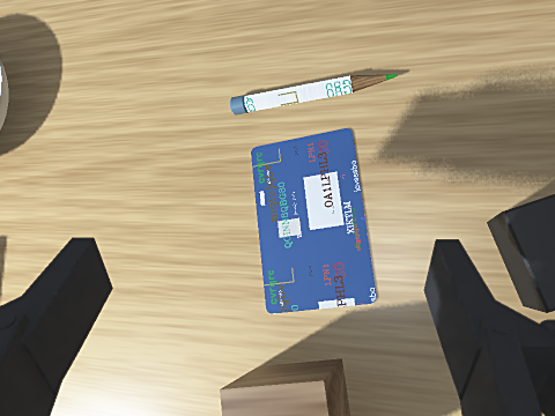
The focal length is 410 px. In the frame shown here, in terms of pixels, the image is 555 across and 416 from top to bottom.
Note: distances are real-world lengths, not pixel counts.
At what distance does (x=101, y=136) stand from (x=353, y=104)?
15.1 centimetres

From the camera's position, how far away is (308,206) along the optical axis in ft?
0.670

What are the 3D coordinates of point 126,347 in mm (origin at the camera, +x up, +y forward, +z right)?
(-74, 224, -80)

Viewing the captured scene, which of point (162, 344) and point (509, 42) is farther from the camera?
point (162, 344)

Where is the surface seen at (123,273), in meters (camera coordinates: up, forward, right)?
(-0.036, 0.232, -0.085)

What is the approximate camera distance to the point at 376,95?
203 mm

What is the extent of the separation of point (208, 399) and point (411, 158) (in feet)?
0.503

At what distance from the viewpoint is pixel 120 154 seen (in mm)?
245

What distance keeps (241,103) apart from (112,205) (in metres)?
0.096

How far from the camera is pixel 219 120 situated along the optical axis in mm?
228

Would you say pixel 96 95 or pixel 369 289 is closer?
pixel 369 289

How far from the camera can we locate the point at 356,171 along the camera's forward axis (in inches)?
7.84

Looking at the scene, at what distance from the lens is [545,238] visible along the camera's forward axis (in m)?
0.141

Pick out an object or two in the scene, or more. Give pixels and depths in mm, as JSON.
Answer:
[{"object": "card", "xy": [312, 223], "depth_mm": 202}, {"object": "pencil", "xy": [304, 93], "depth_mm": 205}]

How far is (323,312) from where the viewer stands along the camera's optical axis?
195 millimetres

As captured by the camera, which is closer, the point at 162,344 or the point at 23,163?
the point at 162,344

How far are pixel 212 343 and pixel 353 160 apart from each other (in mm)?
116

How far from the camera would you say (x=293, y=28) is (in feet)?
0.732
